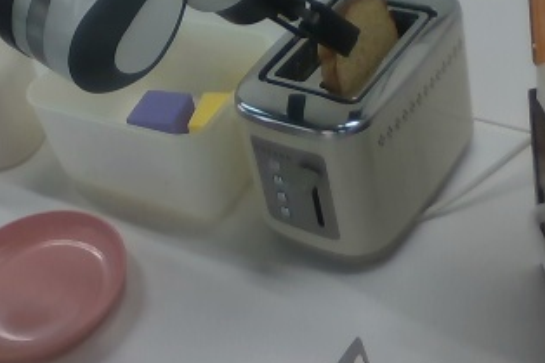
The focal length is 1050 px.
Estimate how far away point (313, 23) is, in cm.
86.3
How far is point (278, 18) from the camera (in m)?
0.902
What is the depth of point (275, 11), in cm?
86.9
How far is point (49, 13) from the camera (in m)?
0.726
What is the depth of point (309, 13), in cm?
86.9
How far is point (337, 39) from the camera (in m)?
0.902
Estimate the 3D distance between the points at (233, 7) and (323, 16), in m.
0.078
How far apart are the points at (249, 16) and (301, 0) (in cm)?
5.1
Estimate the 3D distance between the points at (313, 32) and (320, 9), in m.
0.019
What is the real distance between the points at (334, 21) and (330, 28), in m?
0.007
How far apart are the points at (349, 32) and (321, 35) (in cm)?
3.7
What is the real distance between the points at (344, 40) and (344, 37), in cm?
0.3
